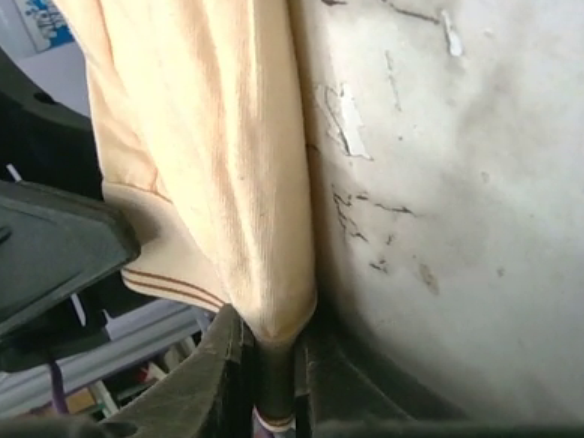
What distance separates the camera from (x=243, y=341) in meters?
0.117

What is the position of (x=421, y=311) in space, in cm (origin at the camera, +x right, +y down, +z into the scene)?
(1.9, 1.4, 8.7)

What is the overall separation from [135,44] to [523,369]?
3.95 inches

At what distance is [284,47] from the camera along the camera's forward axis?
0.090 meters

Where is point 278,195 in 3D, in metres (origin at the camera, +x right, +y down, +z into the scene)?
(-0.002, -0.004, 0.103)

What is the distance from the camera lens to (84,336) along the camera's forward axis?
343 millimetres

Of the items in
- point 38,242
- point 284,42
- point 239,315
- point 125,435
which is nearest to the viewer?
point 125,435

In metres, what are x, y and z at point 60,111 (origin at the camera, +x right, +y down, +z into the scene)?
(-0.084, -0.039, 0.217)

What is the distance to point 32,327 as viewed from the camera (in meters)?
0.326

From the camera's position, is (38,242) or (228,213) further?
(38,242)

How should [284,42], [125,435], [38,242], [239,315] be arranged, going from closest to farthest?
[125,435]
[284,42]
[239,315]
[38,242]

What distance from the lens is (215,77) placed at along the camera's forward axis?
9.8 centimetres

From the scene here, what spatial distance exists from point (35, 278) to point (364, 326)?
0.099 m

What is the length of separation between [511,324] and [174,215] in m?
0.103

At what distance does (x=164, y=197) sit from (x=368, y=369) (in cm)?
6.7

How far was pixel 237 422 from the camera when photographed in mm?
94

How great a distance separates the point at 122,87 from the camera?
14.3 cm

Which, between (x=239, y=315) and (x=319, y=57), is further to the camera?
(x=239, y=315)

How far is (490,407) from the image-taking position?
7.8 centimetres

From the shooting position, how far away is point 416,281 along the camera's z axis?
8.4 centimetres

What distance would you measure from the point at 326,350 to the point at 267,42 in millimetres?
56
